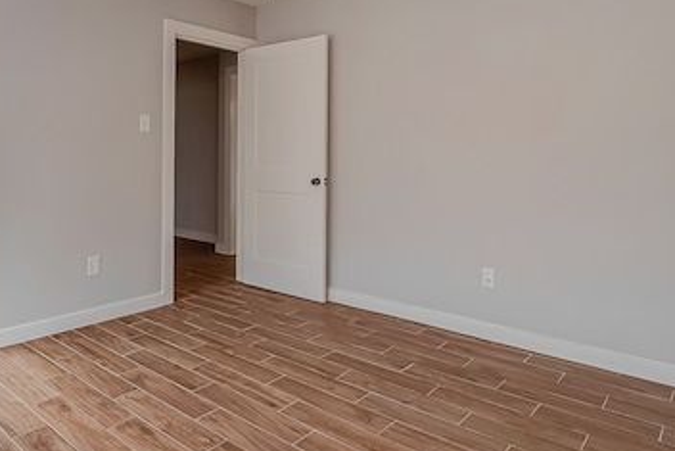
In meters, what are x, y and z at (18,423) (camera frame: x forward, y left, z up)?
(2.09, 1.38, -0.85)

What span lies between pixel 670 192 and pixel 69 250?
340cm

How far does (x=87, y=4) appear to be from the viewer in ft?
9.69

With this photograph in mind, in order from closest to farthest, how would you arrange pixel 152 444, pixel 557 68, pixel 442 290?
pixel 152 444 → pixel 557 68 → pixel 442 290

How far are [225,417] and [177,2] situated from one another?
9.59 feet

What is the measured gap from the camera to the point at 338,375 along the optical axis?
2.88 meters

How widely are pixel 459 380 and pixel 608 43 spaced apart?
1985 millimetres

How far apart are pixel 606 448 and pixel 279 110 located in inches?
115

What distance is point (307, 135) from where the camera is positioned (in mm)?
4050

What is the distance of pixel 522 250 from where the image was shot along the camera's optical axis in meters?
3.45

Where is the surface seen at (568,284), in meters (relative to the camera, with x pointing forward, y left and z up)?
(3.34, -1.26, -0.30)

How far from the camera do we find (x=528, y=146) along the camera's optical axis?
3341 millimetres

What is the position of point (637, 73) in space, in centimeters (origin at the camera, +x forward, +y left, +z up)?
(299, -153, 83)

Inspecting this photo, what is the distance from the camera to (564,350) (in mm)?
3389

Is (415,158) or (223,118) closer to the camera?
(415,158)

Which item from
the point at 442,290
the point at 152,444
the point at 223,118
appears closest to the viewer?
the point at 152,444

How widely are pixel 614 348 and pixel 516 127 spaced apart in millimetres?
1305

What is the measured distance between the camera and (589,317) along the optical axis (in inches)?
130

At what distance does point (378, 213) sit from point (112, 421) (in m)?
2.37

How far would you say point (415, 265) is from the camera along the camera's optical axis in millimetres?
3845

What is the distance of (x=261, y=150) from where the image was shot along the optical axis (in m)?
4.31
